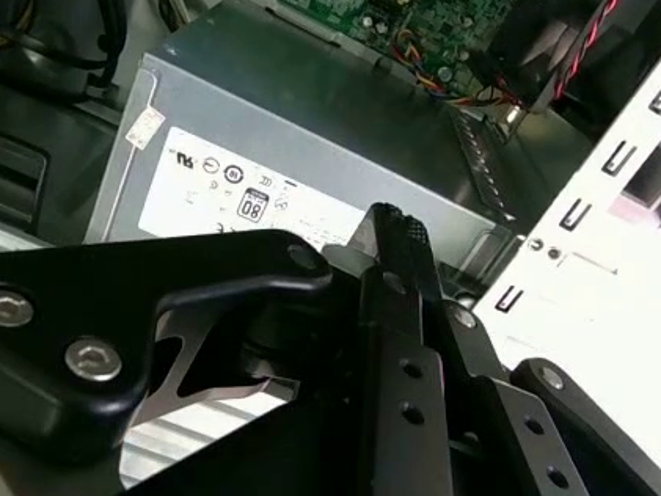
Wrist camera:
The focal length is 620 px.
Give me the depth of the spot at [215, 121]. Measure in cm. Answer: It's about 20.9 centimetres away.
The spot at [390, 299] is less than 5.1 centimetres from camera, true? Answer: no
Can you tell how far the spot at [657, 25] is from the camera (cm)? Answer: 18.3 centimetres or so.
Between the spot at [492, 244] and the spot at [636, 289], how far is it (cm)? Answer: ~24.3 centimetres
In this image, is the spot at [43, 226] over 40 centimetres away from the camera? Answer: no
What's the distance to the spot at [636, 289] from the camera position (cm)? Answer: About 41.4 centimetres.
